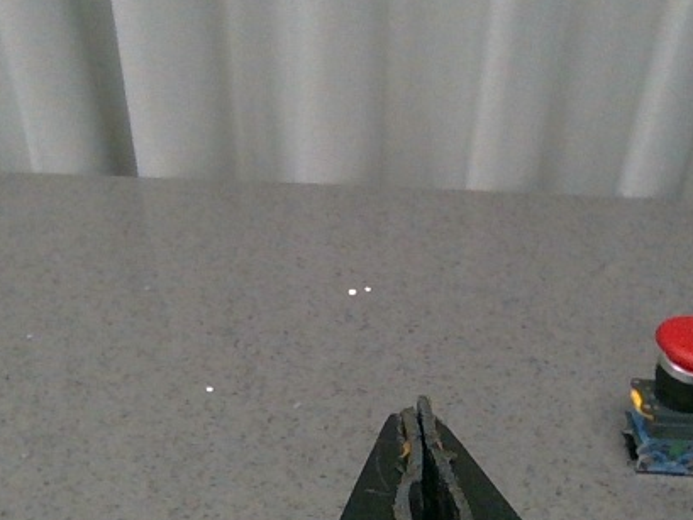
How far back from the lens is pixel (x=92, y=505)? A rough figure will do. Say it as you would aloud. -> Thirty-one centimetres
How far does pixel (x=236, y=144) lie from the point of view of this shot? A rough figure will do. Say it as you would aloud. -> Sixty-five centimetres
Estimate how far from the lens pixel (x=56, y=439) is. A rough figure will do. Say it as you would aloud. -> Thirty-five centimetres
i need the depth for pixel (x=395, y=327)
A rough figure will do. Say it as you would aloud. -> Forty-four centimetres
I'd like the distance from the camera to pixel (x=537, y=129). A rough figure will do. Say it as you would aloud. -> Sixty-one centimetres
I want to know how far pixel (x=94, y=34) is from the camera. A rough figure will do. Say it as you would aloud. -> Sixty-one centimetres
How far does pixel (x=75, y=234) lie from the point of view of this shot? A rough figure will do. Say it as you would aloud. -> Fifty-six centimetres
